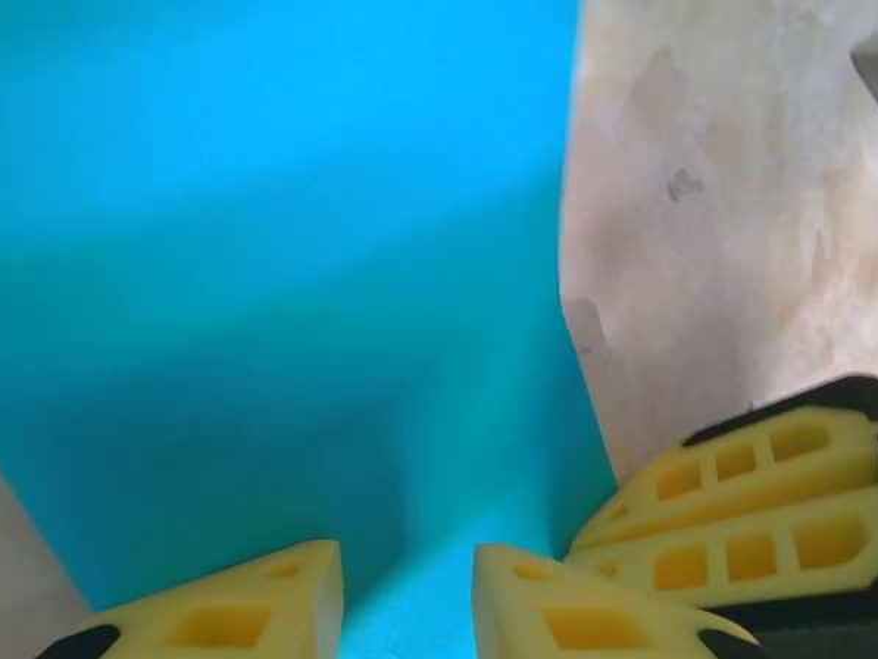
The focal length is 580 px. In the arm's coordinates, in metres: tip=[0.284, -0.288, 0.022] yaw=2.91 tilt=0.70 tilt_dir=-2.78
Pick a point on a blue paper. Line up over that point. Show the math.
Blue paper: pixel (253, 322)
Where the gripper would land: (378, 550)
Error right in the picture ≈ -0.022 m
Error up in the picture ≈ 0.040 m
Picture right, in the arm's axes = (cos(yaw), sin(yaw)) = (cos(2.91), sin(2.91)) = (-0.973, 0.230)
Picture up, in the arm's axes = (-sin(yaw), cos(yaw)) = (-0.230, -0.973)
Move = error right · picture right + error up · picture up = -0.022 · (-0.973, 0.230) + 0.040 · (-0.230, -0.973) = (0.012, -0.044) m
Goal = tip + move = (0.284, -0.288) + (0.012, -0.044) = (0.296, -0.332) m
Length of the move = √(0.012² + (-0.044)²) = 0.046 m
Lined up already (within 0.02 m)? 0.046 ≥ 0.02, so no
